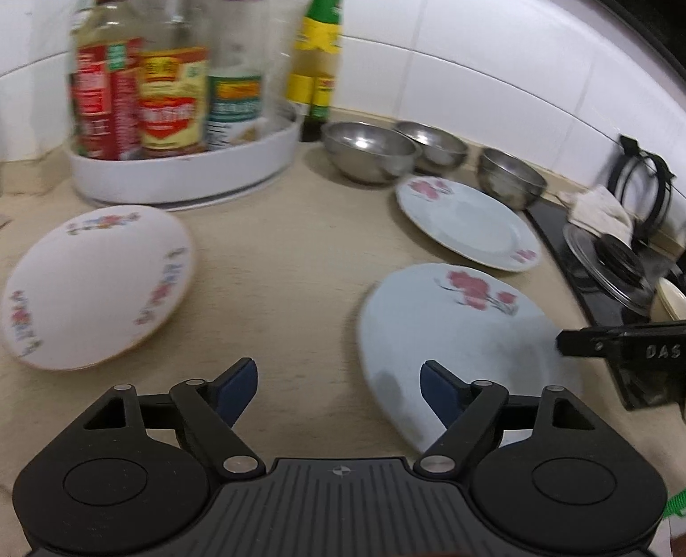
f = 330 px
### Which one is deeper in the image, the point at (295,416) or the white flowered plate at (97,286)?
white flowered plate at (97,286)

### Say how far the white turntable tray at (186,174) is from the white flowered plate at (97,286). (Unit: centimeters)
12.6

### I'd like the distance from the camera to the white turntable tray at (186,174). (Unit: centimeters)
26.5

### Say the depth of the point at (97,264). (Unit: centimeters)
21.5

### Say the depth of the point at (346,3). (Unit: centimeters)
38.3

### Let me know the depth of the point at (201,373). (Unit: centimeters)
18.0

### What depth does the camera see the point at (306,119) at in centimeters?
44.1

